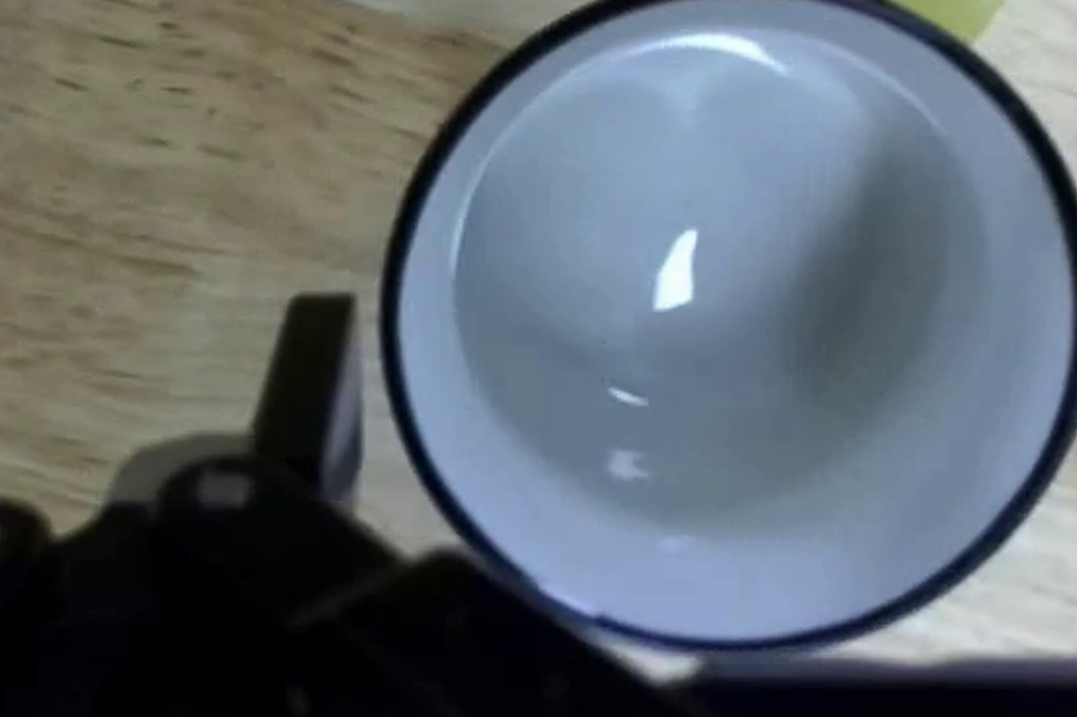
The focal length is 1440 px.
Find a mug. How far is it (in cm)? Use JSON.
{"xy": [741, 285], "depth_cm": 27.8}
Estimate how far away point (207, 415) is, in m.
0.292
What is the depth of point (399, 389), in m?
0.197
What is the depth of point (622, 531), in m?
0.221
